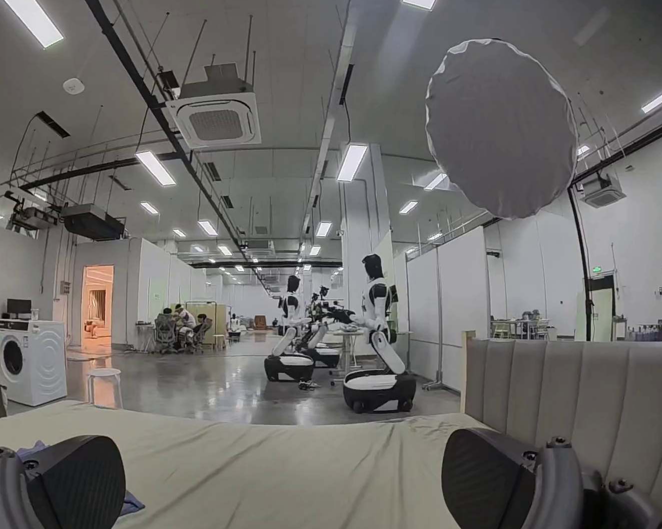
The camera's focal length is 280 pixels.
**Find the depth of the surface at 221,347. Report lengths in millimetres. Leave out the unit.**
7162

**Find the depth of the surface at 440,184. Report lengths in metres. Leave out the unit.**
8.330

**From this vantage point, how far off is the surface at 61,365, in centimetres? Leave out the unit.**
189.2

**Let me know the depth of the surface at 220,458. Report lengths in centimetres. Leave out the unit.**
67.2

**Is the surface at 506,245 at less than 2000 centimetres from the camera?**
yes

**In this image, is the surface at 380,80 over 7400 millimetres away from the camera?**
no

